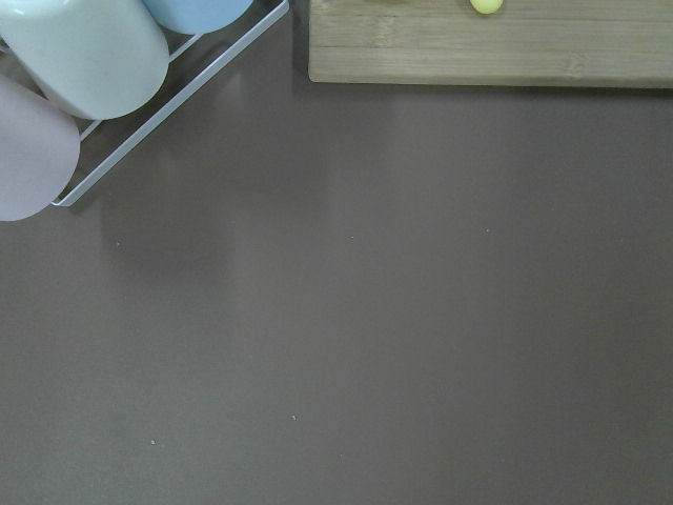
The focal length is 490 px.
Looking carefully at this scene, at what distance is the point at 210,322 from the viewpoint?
371mm

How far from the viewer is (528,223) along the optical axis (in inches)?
14.24

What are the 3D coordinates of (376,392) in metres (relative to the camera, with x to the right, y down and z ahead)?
(0.030, 0.104, 0.370)

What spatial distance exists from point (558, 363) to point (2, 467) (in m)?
0.44

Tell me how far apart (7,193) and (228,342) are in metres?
0.18

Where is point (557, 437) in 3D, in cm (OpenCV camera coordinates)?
(16.6, 13.7, 36.8)

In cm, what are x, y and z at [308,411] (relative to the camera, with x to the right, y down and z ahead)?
(-2.2, 11.9, 37.2)

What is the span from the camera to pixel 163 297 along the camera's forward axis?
37.2 centimetres

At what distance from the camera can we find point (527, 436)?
1.209 feet

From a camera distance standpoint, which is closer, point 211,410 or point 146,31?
point 146,31

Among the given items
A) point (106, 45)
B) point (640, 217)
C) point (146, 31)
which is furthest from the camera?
point (640, 217)

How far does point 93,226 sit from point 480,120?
0.986ft

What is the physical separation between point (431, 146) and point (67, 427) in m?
0.35

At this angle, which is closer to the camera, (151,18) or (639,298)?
(151,18)

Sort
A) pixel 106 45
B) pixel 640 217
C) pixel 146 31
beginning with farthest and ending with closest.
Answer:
pixel 640 217 → pixel 146 31 → pixel 106 45

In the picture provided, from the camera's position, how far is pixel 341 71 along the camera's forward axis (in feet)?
1.13

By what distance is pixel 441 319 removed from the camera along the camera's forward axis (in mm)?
366

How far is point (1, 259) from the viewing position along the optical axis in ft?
1.23

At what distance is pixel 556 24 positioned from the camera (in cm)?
33.9

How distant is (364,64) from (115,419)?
0.32 meters

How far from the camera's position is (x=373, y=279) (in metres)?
0.37

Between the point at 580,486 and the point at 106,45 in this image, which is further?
the point at 580,486

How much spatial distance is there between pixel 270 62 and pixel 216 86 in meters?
0.04
